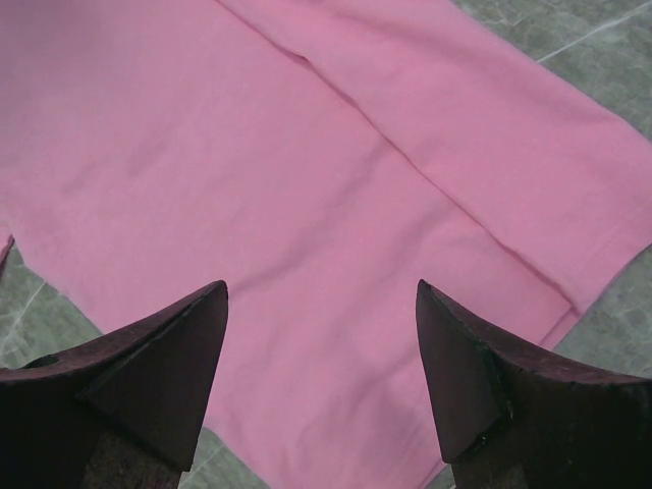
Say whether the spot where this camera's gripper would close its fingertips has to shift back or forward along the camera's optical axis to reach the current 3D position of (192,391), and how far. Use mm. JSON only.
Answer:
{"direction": "back", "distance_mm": 37}

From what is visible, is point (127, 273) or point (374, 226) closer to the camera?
point (374, 226)

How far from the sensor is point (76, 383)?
2.51 inches

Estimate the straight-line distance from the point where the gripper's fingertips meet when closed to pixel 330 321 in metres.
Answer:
0.152

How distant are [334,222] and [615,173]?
7.55 inches

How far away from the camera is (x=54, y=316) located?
1.124 feet

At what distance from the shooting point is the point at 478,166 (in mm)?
280

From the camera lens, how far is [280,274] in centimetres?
30.2

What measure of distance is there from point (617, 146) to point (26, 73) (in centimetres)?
47.1

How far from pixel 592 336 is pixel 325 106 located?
246 mm

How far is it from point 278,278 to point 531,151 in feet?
0.659

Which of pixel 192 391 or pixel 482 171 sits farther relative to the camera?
pixel 482 171

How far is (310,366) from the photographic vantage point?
299mm

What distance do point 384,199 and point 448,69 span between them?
0.335ft

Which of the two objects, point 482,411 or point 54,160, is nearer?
point 482,411

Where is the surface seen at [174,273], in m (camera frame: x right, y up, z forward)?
(-0.127, -0.025, 0.319)

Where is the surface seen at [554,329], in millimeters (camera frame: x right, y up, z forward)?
(149, -59, 269)

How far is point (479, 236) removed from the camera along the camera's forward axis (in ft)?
0.915

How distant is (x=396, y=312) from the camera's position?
0.943ft

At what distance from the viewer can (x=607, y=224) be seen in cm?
26.2

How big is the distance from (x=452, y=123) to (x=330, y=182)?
0.316 ft

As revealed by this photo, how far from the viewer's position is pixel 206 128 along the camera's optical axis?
0.315m

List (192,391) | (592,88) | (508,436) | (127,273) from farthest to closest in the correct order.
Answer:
(127,273), (592,88), (192,391), (508,436)

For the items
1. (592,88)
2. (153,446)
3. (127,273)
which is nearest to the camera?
(153,446)

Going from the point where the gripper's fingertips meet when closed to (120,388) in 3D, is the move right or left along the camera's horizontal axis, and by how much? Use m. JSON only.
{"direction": "left", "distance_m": 0.036}

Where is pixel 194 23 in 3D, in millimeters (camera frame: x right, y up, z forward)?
(-112, 175, 317)

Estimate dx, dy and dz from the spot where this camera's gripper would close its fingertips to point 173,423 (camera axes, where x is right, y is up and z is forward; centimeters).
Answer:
(-3.5, -2.7, -4.8)
